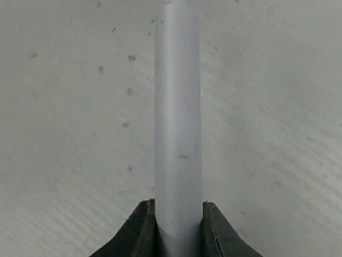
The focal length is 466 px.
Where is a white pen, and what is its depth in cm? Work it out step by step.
Location: (177, 99)
Edge pixels: (155, 152), (201, 152)
Size in pixels = 201 − 155 = 46 px
Real size ≈ 1.3 cm
Distance from the camera = focal length × real size ÷ size in pixels = 466 × 1.3 ÷ 46 = 13.2 cm
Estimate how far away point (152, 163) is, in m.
0.206
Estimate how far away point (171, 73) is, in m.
0.134
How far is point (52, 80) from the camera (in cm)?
22.3
